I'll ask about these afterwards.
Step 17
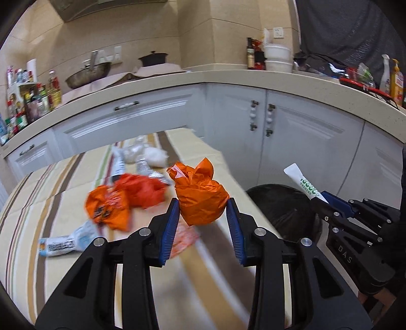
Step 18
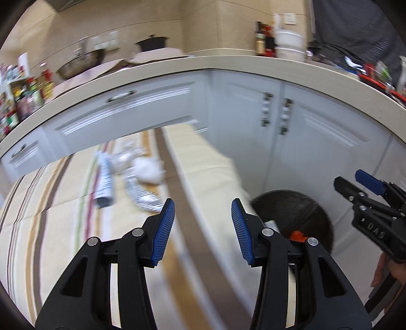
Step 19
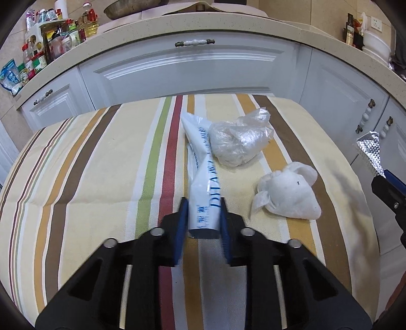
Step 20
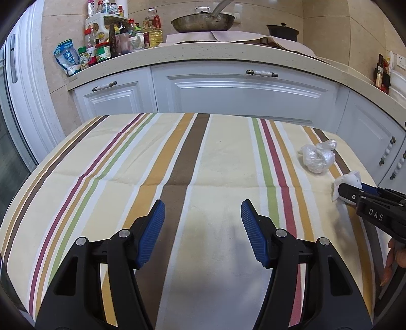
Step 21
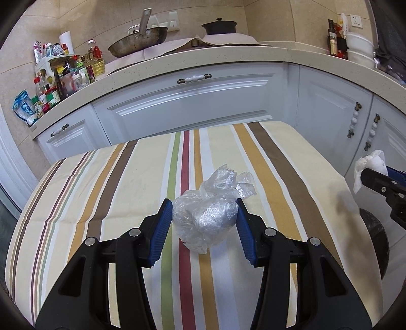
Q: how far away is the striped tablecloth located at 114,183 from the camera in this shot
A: 24.5 centimeters
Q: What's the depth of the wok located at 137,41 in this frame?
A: 47.0 centimeters
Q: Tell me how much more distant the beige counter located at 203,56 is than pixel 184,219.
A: 31.9 centimeters
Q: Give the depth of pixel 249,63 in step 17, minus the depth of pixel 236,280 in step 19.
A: 70.1 centimeters
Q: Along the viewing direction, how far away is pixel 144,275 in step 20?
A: 11.0 centimeters
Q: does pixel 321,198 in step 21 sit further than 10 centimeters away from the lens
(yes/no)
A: yes
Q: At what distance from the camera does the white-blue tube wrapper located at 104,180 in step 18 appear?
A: 21.2 centimeters
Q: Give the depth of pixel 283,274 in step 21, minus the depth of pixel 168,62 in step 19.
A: -35.8 centimeters
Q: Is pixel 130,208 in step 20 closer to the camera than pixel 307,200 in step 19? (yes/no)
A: no
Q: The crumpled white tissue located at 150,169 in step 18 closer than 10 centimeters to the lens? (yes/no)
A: no
